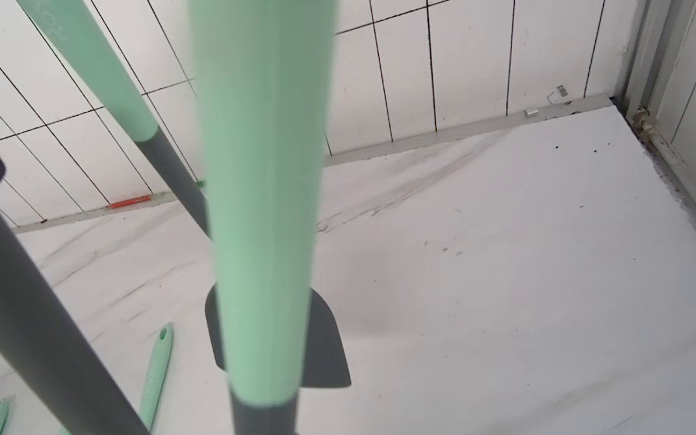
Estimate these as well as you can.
- What's the as-the-crow-flies distance from the spot at column 32, row 204 to the spot at column 399, row 260?
A: 0.313 m B: 0.569 m
- B: 0.569 m
- How far is the spot at column 403, row 323 away from the spot at column 29, row 184?
A: 0.566 m B: 0.403 m
- A: 0.566 m
- the depth at the spot at column 32, row 204?
A: 0.308 m B: 0.604 m
- B: 0.604 m
- I want to know how far the spot at column 29, row 184 is from the camera.
A: 0.575 m B: 0.278 m C: 0.135 m
- A: 0.575 m
- What's farther from the viewpoint: the spot at column 431, row 14 or the spot at column 520, row 407?
A: the spot at column 520, row 407 B: the spot at column 431, row 14
- B: the spot at column 431, row 14
- The spot at column 399, row 260 — depth?
A: 0.702 m B: 0.440 m
- B: 0.440 m
